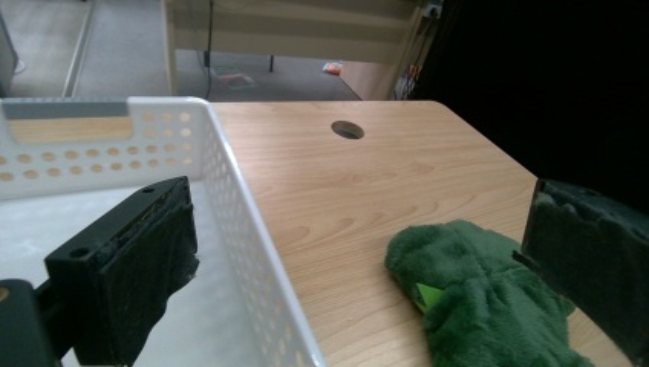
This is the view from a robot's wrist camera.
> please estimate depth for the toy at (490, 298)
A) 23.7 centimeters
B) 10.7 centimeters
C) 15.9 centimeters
A
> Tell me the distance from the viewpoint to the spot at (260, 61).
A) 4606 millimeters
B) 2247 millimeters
B
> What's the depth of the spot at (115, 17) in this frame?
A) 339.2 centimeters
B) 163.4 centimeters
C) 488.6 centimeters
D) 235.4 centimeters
D
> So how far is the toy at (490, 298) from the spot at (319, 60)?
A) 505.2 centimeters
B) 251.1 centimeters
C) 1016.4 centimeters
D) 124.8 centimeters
B
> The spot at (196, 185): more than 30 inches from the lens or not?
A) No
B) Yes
A
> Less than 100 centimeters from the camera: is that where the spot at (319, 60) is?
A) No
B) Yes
A
